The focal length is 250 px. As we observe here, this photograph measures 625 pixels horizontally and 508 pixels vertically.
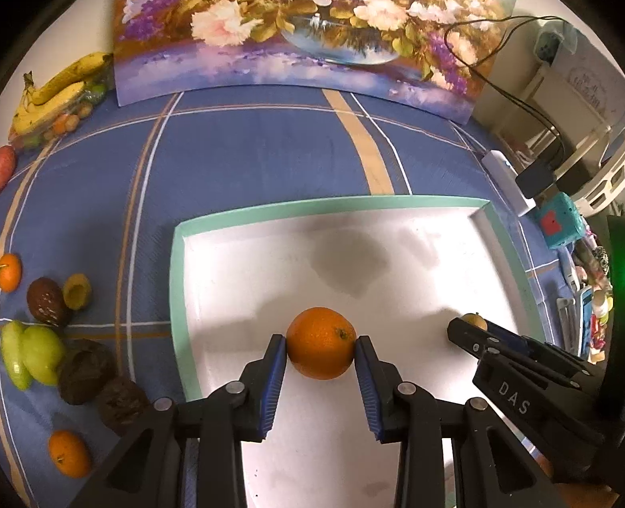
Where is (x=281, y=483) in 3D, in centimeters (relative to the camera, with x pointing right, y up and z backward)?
(-1.9, -13.2, -9.5)

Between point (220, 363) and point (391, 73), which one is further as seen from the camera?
point (391, 73)

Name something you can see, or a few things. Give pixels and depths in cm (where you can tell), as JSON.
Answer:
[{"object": "tablecloth", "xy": [254, 155], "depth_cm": 19.7}, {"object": "white tray", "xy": [393, 255], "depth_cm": 18.2}, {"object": "flower painting", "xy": [297, 39]}, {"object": "orange", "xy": [321, 343], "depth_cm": 10.0}]

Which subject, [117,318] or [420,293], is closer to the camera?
[117,318]

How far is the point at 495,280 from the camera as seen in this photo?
0.659ft

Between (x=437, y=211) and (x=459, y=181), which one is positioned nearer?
(x=437, y=211)

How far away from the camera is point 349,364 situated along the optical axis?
0.351 feet

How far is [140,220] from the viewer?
15.1cm

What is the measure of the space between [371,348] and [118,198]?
215mm

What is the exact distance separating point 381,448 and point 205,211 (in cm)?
20.3

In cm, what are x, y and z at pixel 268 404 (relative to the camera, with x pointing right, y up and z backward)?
(-1.5, -4.9, -6.8)

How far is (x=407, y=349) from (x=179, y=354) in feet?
0.463

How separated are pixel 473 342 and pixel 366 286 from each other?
8.6cm

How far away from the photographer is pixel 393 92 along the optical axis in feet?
1.008

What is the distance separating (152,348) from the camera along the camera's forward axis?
11.8 cm

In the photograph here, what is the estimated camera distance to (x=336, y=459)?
10.8 centimetres

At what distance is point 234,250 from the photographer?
0.155 metres

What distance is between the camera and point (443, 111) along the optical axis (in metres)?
0.339
